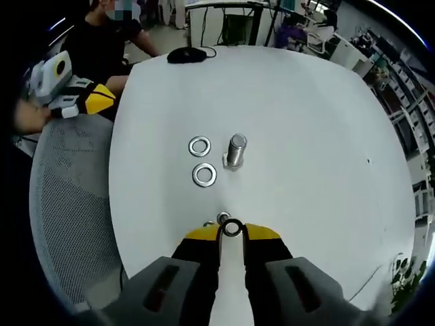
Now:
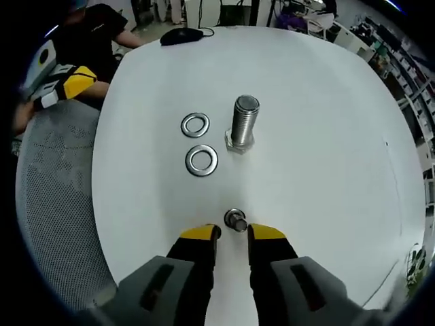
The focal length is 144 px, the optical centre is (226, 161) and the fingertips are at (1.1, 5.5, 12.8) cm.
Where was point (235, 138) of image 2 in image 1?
[230, 161]
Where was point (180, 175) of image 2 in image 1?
[185, 185]
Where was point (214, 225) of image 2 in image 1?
[218, 226]
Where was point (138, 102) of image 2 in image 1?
[149, 121]
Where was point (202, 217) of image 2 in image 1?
[202, 218]
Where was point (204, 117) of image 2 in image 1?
[207, 140]
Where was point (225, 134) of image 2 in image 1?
[223, 155]
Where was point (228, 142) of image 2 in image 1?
[224, 162]
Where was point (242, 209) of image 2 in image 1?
[232, 213]
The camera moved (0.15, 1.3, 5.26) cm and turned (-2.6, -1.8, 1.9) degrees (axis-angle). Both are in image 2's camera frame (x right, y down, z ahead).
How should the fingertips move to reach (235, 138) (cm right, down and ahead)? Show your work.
Same point in image 1: (230, 161)
Lens distortion: small
With the camera's turn undone = (230, 161) rotated by (2.6, 1.8, -1.9) degrees = (234, 154)
Shift in y = 154 − 138 = 16 px
Pixels from centre = 154 − 161 = -7 px
Depth = (focal length × move down − pixels from centre × move ahead) ÷ shift = (144 × 1.3 − (-7) × 5.26) ÷ 16 = (187.2 − (-36.82)) ÷ 16 = 224.02 ÷ 16 = 14.0 cm
Right of the camera = (x − centre x) × depth ÷ focal length = (235 − 226) × 14.0 ÷ 144 = 0.9 cm
Down from the camera = (y − centre y) × depth ÷ focal length = (138 − 161) × 14.0 ÷ 144 = -2.2 cm
From the fingertips = (right, down, depth) − fingertips = (0.9, -2.2, 14.0) − (1.1, 5.5, 12.8) = (-0.2, -7.7, 1.2) cm
Would the fingertips close on that exact spot? no
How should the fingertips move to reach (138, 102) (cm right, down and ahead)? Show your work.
Same point in image 1: (149, 121)
Lens distortion: too large to triangulate
Depth ≈ 18.5 cm
Right of the camera ≈ -14.3 cm
Down from the camera ≈ -9.5 cm
From the fingertips = (right, down, depth) − fingertips = (-14.3, -9.5, 18.5) − (1.1, 5.5, 12.8) = (-15.4, -15.0, 5.7) cm
Would the fingertips close on that exact spot? no
